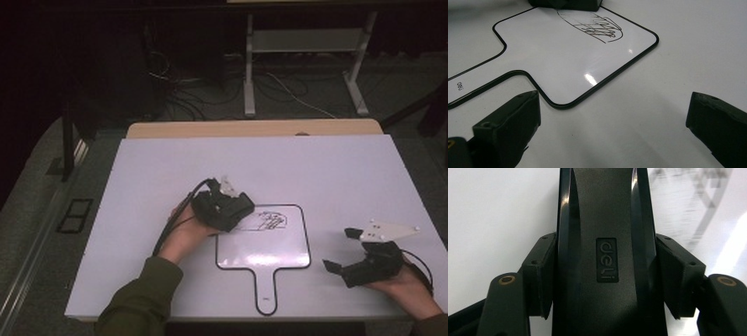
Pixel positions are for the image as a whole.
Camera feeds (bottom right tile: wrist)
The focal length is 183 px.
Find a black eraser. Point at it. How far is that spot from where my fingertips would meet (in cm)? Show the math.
Where the fingertips would meet: pixel (603, 247), depth ≈ 11.4 cm
Black eraser: pixel (605, 238), depth ≈ 8.1 cm
Forward = object depth − fingertip depth = 8.1 − 11.4 = -3.3 cm
Right of the fingertips ≈ -0.2 cm
Down from the fingertips ≈ -0.6 cm
Total distance = √(forward² + right² + down²) = √((-3.3)² + (-0.2)² + (-0.6)²) = 3.4 cm
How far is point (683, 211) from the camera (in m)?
0.124
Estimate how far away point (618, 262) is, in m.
0.078
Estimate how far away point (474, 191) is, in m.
0.153
